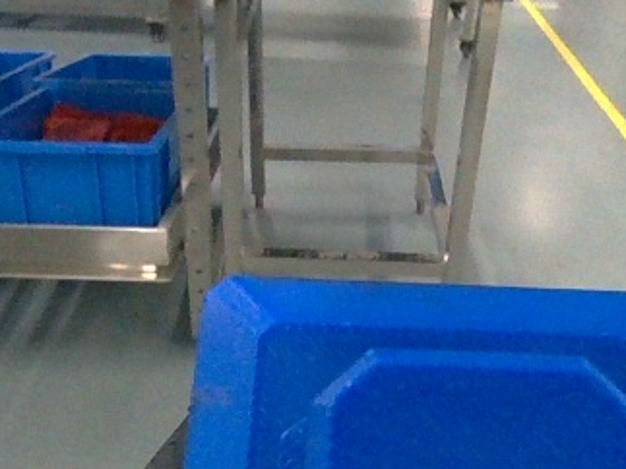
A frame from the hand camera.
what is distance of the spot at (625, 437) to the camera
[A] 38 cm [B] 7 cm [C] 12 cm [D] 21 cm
B
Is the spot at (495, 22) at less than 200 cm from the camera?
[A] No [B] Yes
B
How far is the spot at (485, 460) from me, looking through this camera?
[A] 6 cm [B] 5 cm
A
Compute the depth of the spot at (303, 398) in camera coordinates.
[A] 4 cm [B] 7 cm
B
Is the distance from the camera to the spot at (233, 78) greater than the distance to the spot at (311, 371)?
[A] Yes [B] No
A
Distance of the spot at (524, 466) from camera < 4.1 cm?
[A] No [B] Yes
A
